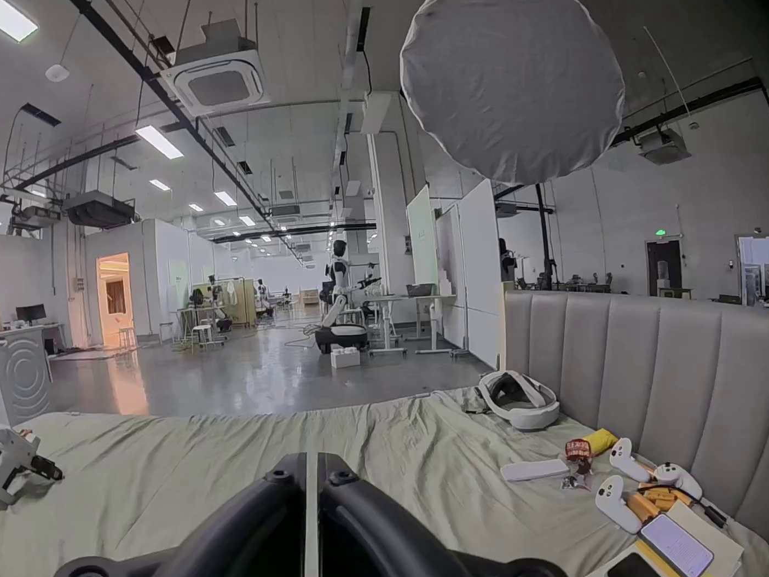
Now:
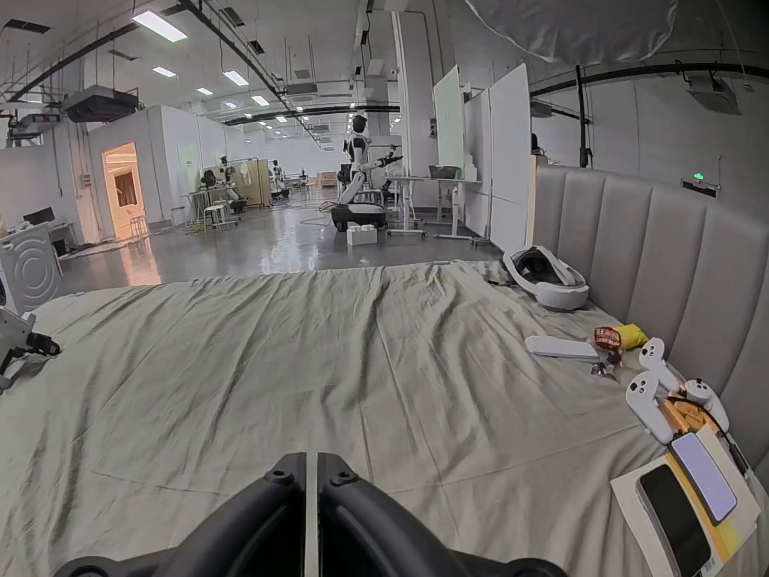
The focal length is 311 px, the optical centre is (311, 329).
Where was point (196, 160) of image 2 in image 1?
[185, 277]
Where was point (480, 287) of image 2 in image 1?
[459, 420]
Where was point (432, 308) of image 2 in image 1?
[415, 448]
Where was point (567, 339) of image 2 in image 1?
[539, 460]
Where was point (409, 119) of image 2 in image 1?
[385, 236]
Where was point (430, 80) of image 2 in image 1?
[403, 198]
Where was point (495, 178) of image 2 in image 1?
[469, 289]
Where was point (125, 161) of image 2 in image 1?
[117, 269]
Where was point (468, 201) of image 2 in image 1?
[445, 314]
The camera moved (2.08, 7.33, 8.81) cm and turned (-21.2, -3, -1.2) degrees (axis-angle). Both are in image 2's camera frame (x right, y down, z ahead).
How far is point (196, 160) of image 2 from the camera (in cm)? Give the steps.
Same point in image 1: (185, 277)
Lens distortion: too large to triangulate
Depth ≈ 633.8 cm
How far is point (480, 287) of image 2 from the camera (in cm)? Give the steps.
Same point in image 1: (459, 420)
Lens distortion: too large to triangulate
Depth ≈ 73.5 cm
